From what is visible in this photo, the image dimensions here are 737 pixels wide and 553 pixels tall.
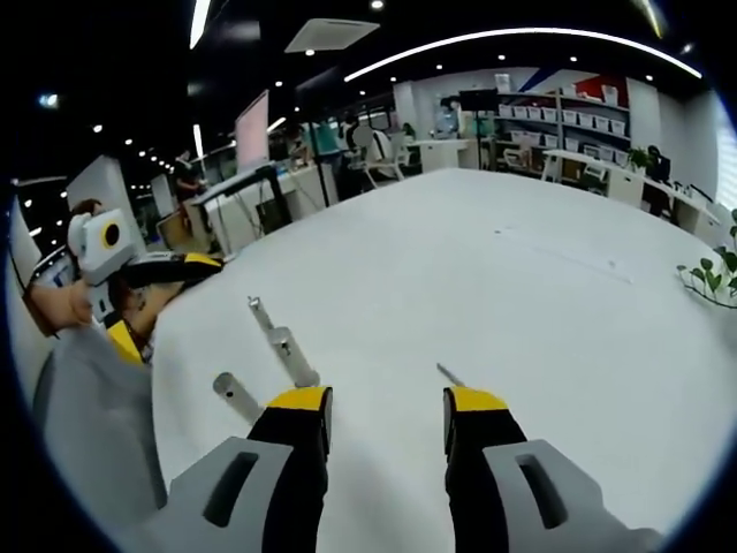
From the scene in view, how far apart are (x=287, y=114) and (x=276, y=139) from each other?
62.1cm

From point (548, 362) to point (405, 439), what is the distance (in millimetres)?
143

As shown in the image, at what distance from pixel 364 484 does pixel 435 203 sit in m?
0.578

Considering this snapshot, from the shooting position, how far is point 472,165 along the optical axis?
3415 millimetres

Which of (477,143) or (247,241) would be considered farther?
(477,143)

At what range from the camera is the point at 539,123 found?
3.269 meters

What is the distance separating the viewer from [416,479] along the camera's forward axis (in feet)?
0.400

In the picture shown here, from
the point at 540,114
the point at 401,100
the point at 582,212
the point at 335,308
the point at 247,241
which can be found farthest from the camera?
the point at 401,100

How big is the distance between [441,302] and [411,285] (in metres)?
0.052

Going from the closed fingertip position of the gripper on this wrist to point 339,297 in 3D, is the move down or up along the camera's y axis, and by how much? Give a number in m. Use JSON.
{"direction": "up", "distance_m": 0.042}

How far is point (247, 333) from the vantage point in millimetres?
273

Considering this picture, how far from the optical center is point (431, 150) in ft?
10.167

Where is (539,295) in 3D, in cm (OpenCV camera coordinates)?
(19.1, 1.6, 24.8)

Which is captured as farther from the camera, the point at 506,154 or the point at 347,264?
the point at 506,154

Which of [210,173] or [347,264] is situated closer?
[347,264]

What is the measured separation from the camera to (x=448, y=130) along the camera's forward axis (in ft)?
13.147

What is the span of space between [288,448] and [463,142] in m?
4.023

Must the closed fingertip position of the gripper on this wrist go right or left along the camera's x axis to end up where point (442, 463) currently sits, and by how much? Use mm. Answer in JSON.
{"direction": "right", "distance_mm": 39}

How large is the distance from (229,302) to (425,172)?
3547 millimetres

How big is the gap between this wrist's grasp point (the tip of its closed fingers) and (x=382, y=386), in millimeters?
72

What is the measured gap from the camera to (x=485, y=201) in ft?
1.809

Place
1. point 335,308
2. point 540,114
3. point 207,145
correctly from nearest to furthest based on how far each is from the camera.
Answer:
point 335,308
point 540,114
point 207,145

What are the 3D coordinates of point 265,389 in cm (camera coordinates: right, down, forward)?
(-11.0, 10.4, 20.0)

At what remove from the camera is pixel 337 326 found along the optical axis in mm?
264

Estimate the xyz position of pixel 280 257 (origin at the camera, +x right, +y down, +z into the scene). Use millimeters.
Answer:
(-194, -48, 449)

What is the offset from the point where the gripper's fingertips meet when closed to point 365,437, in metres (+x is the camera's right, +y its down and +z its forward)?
(-0.015, 0.054, 0.030)

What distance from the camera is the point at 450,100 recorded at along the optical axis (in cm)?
378.9
